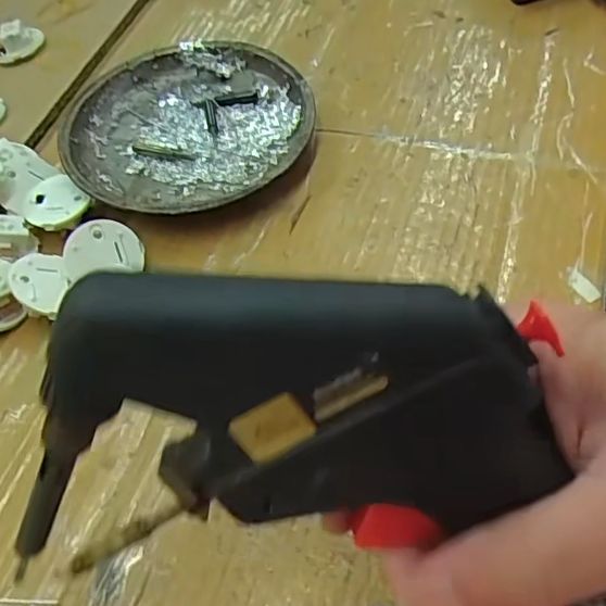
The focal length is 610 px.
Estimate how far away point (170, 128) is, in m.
0.35
